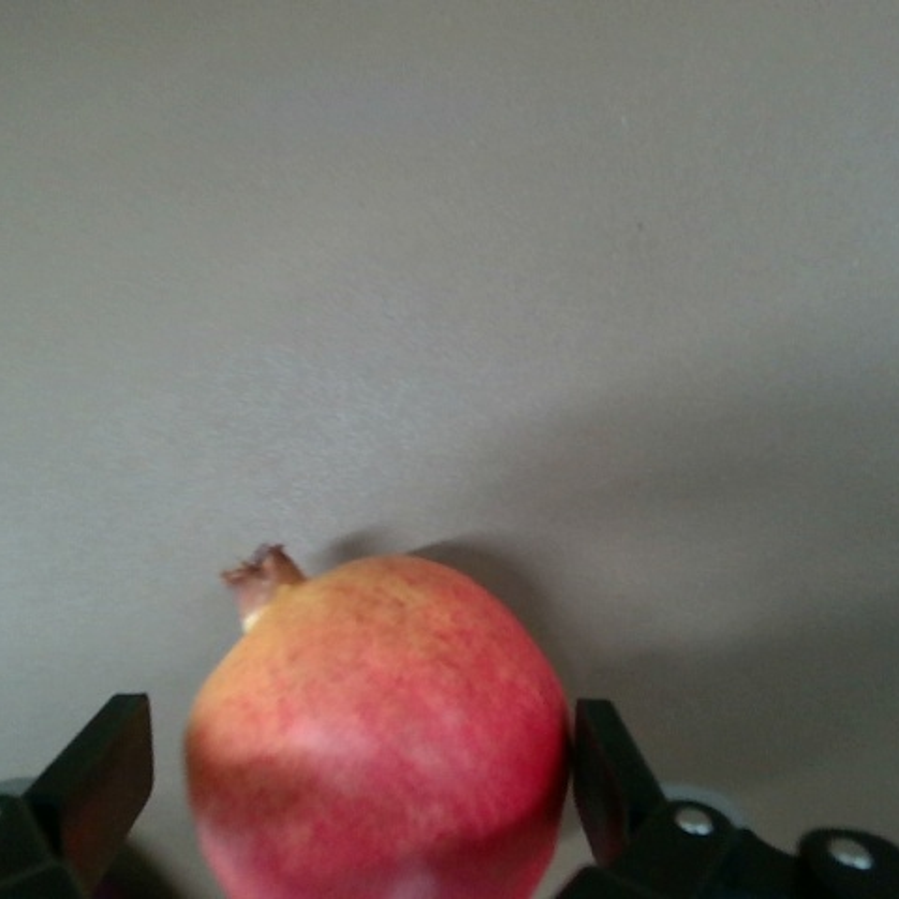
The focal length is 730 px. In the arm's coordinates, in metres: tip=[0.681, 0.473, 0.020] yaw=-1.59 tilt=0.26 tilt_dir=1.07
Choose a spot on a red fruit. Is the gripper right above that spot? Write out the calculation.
Red fruit: pixel (373, 731)
Going straight down, the gripper lands at: (369, 716)
Error right in the image ≈ 0.014 m
Error up in the image ≈ 0.012 m (as if seen from straight overhead; perspective puts the point's pixel below the landing spot)
Image right, in the arm's axes = (cos(yaw), sin(yaw)) = (cos(-1.59), sin(-1.59)) = (-0.019, -1.000)
Image up, in the arm's axes = (-sin(yaw), cos(yaw)) = (1.000, -0.019)
Move = error right * image right + error up * image up = 0.014 * (-0.019, -1.000) + 0.012 * (1.000, -0.019) = (0.012, -0.014) m
Target = tip + move = (0.681, 0.473) + (0.012, -0.014) = (0.693, 0.459) m
Distance to move = sqrt(0.012^2 + (-0.014)^2) = 0.018 m
Lined up (within 0.02 m)? 0.018 < 0.02, so yes
